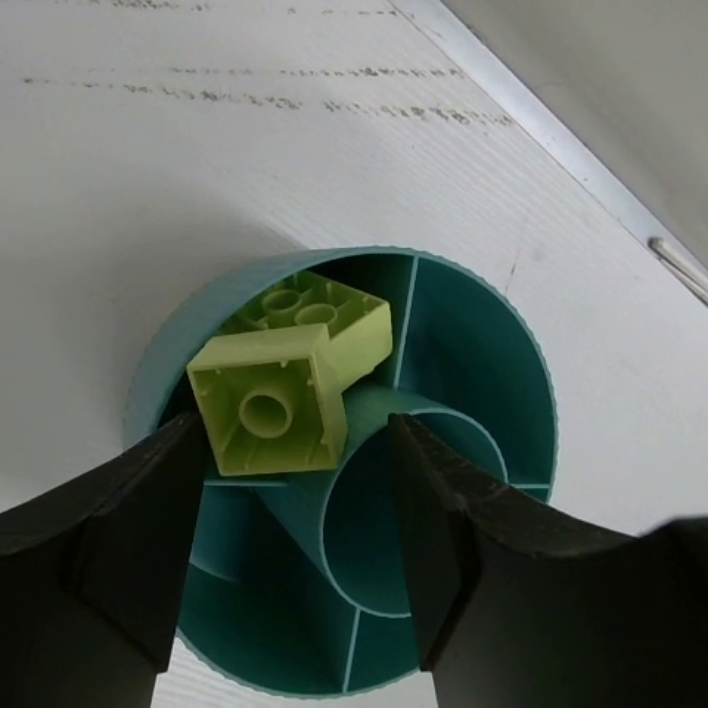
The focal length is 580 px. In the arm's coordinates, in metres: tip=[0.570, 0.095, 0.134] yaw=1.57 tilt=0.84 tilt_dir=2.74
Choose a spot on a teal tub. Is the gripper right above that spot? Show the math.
Teal tub: pixel (487, 369)
Spot straight below the gripper: (292, 425)
Error right in the image: about 0.097 m
Error up in the image: about 0.003 m
Image right, in the arm's axes = (cos(yaw), sin(yaw)) = (cos(1.57), sin(1.57)) = (0.001, 1.000)
Image up, in the arm's axes = (-sin(yaw), cos(yaw)) = (-1.000, 0.001)
Move = error right * image right + error up * image up = 0.097 * (0.001, 1.000) + 0.003 * (-1.000, 0.001) = (-0.003, 0.097) m
Goal = tip + move = (0.570, 0.095) + (-0.003, 0.097) = (0.567, 0.192) m
Length of the move = sqrt((-0.003)^2 + 0.097^2) = 0.097 m
Lined up (within 0.02 m)? 0.097 >= 0.02, so no
